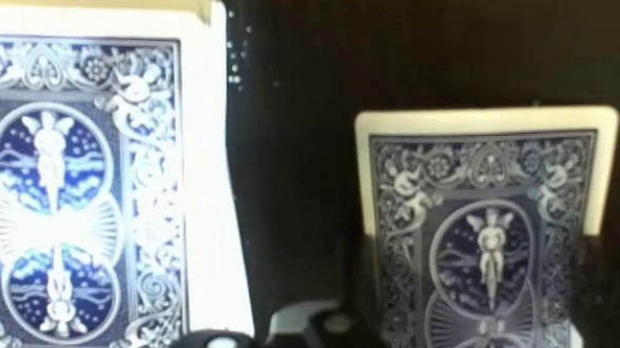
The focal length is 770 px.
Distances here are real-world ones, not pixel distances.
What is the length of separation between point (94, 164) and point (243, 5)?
45mm

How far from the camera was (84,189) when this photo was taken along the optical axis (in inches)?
6.39

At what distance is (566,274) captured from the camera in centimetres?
16.1

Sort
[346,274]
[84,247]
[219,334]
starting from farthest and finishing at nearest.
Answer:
[84,247] → [346,274] → [219,334]

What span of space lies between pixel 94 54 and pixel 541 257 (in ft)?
0.330

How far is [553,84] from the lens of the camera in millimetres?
161

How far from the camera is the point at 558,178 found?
6.18 inches

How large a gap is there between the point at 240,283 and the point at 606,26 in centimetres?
9.7

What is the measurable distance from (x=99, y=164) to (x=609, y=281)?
105 millimetres

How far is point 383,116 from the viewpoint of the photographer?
16.1 cm

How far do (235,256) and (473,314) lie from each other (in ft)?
0.177

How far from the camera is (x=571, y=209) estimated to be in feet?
0.519

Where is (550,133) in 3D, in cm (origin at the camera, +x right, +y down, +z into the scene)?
(5.0, -0.8, 15.7)

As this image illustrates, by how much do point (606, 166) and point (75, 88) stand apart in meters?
0.111

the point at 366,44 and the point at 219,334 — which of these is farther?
the point at 366,44

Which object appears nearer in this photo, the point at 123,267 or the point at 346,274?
the point at 346,274

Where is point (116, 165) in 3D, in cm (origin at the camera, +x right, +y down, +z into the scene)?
(-4.0, -0.2, 16.1)

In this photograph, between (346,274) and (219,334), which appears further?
(346,274)

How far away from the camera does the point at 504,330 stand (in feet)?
0.536

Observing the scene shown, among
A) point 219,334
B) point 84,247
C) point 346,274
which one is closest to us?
point 219,334

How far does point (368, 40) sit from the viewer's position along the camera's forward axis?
0.526 feet

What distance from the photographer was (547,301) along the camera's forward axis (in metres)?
0.162

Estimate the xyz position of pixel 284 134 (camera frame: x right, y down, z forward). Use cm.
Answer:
(-0.5, -0.9, 16.6)
